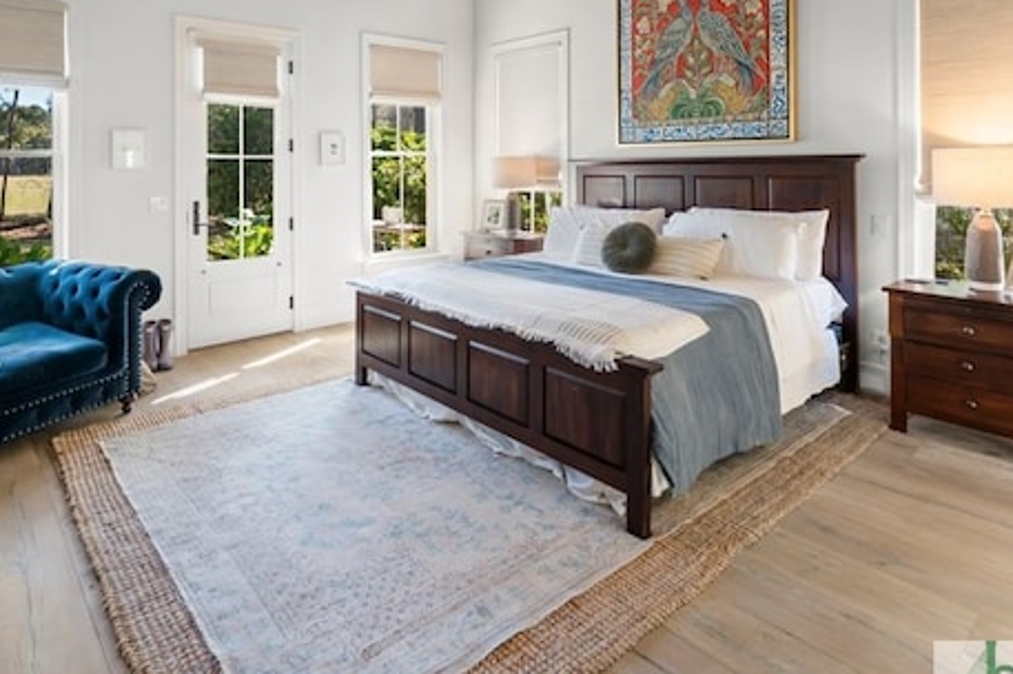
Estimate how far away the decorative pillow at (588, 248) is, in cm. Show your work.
Endpoints: (598, 222), (589, 266)
Real span ≈ 28.5 cm
Apparent span = √((598 - 589)² + (266 - 222)²) = 45 px
Focal length ≈ 670 px
Depth = focal length × real span / apparent span = 670 × 28.5 / 45 = 424.3 cm
